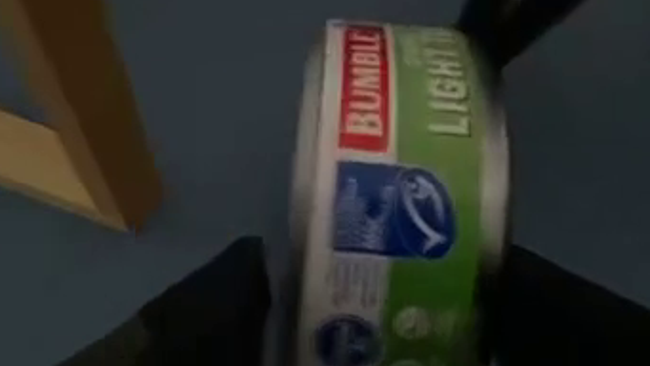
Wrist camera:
I'd like to know which is nearer the camera: the spot at <256, 105> or the green-labelled flat round tuna tin seen at <399, 225>. Tell me briefly. The green-labelled flat round tuna tin seen at <399, 225> is in front.
Which of these two is further from the camera: the spot at <614, 14>, the spot at <100, 292>? Tell me briefly. The more distant is the spot at <614, 14>.
Does the spot at <260, 136> fall at a range of less than 6 inches from the camera? No.
What's nearer the camera in this picture, the spot at <490, 218> or the spot at <572, 204>? Tell me briefly. the spot at <490, 218>
Depth estimate for the spot at <273, 4>, please. Answer in inches. No need to be exact. Tell me briefly. I'd estimate 9 inches.
Please give distance of the green-labelled flat round tuna tin seen at <399, 225> from the spot at <572, 204>. Answer in inches. No need to be exact. Tell me briefly. 5 inches or so.
